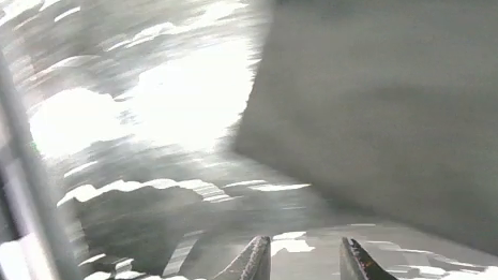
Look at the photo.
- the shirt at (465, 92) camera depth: 17.0cm
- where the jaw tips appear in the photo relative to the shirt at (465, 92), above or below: below
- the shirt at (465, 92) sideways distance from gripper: 6.6cm to the right
